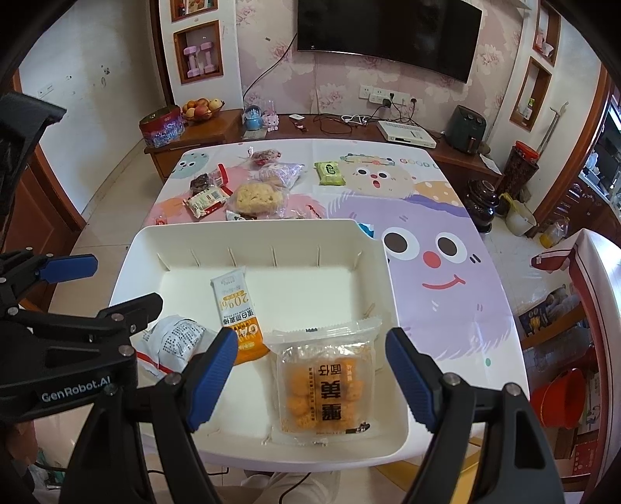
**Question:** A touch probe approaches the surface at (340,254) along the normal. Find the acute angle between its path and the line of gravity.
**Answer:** 82°

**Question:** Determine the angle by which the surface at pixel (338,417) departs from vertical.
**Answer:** 70°

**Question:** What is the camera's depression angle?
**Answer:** 54°

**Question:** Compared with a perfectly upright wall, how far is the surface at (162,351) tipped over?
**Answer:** 74°

